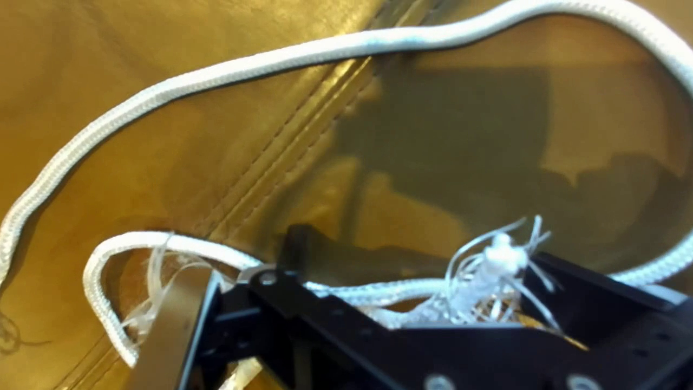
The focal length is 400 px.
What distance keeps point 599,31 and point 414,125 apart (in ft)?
0.201

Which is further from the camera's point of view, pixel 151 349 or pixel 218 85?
pixel 218 85

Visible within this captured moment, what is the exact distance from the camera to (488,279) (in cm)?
13.5

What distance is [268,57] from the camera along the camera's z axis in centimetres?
13.5

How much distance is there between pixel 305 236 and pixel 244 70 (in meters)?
0.065

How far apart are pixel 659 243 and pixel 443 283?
73 millimetres

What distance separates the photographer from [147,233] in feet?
0.529

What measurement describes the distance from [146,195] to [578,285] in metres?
0.156

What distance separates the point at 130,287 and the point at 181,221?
0.137 feet

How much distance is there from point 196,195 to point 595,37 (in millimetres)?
148

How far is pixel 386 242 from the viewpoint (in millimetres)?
151

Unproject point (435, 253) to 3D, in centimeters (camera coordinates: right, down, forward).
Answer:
(3.4, 2.2, 14.9)

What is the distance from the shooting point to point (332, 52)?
0.132 m

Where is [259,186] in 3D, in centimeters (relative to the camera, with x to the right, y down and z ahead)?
(-3.3, -0.3, 15.1)

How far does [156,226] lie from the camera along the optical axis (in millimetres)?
162

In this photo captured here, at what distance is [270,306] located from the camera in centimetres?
10.2

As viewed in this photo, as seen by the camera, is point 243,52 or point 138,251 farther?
point 138,251

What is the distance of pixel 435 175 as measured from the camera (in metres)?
0.141

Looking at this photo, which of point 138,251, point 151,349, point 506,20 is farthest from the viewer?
point 138,251

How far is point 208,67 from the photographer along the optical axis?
0.458 ft

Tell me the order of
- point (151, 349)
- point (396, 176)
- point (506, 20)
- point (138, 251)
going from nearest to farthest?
point (151, 349)
point (506, 20)
point (396, 176)
point (138, 251)

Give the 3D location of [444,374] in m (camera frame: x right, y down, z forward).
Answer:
(0.018, 0.032, 0.072)
